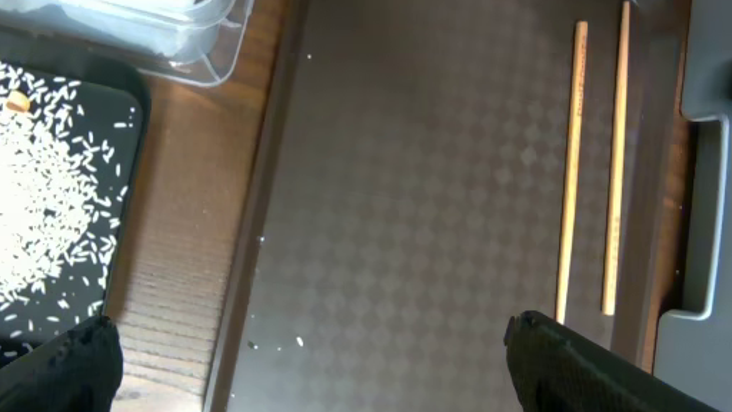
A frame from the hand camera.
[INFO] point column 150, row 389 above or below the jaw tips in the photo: below
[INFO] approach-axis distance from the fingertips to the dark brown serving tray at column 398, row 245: 192 mm
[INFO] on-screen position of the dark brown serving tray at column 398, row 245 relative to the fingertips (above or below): above
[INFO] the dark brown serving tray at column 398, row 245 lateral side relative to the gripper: right
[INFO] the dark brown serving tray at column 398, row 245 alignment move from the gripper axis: 59 mm right and 110 mm down
